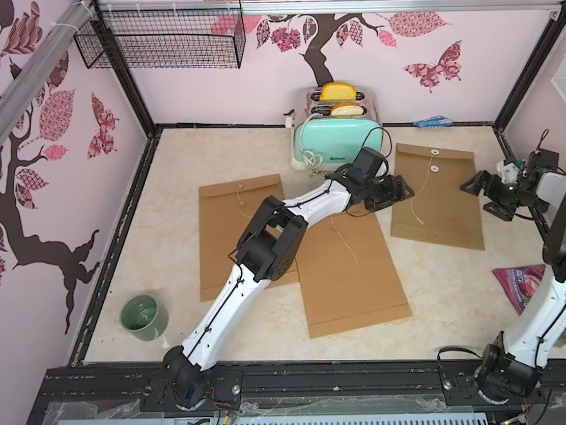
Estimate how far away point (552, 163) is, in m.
0.863
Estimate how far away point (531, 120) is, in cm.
117.0
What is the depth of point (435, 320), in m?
0.840
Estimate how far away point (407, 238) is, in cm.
97.4
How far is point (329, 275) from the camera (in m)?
0.906
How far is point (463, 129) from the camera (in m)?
1.233
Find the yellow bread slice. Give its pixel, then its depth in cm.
(330, 91), 104.4 cm
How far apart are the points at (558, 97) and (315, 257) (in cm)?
72.6
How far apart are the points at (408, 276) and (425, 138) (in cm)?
49.5
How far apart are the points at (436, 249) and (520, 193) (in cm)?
24.7
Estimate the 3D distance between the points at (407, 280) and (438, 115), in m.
0.595
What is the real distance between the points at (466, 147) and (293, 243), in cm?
78.0
